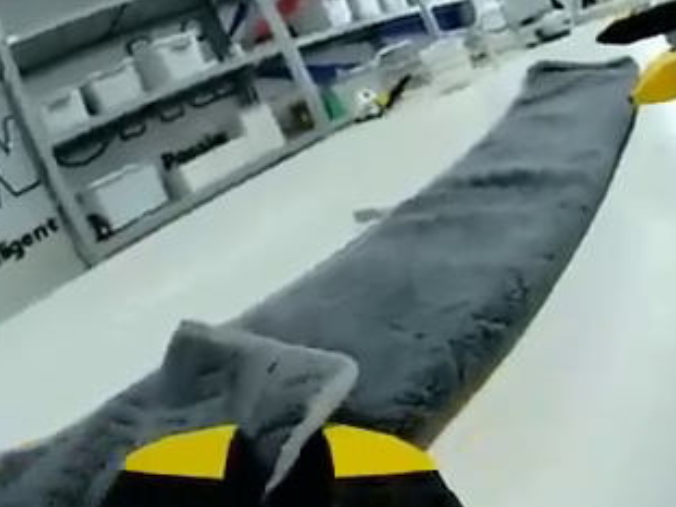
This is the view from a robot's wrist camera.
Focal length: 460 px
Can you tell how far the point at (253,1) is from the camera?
301.6 cm

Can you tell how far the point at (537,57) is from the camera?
100.1 cm

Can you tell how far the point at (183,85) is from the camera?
211.8 cm

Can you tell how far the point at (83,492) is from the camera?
15.7 cm

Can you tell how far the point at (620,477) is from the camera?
9.4 cm

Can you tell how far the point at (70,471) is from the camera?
17.5 cm

